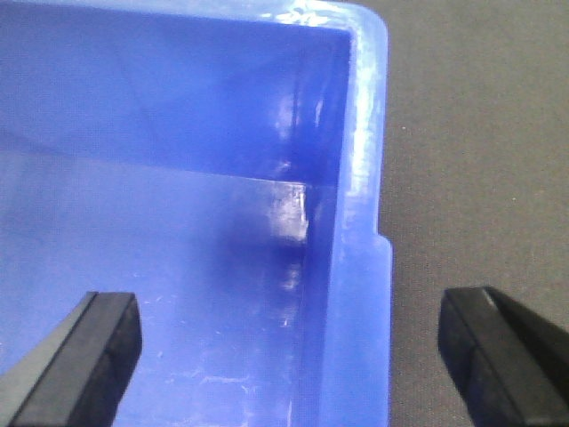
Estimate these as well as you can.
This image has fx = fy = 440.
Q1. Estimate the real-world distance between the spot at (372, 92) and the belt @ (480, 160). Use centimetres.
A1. I get 21.9 cm.

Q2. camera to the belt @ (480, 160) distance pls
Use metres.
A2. Close to 0.378 m.

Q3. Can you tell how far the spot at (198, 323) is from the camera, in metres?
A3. 0.321 m.

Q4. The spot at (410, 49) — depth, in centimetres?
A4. About 42.3 cm from the camera.

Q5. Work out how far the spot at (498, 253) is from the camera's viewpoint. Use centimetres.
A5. I'd estimate 34.6 cm.

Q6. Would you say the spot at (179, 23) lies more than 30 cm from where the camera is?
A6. No

